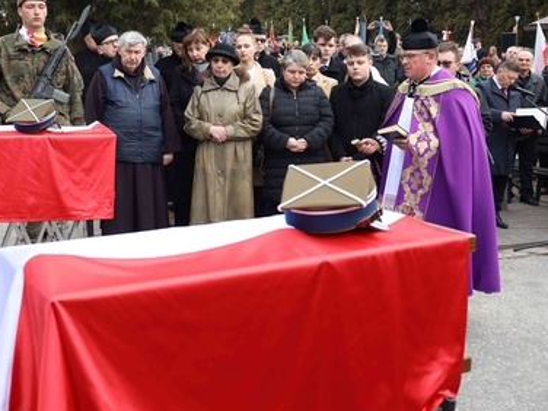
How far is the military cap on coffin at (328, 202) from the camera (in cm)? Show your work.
Edges: (278, 206), (379, 206)
Physical size ≈ 33.3 cm
Apparent size = 379 - 278 = 101 px
Focal length ≈ 750 px
Distance from the camera = focal length * physical size / apparent size = 750 * 33.3 / 101 = 247.3 cm
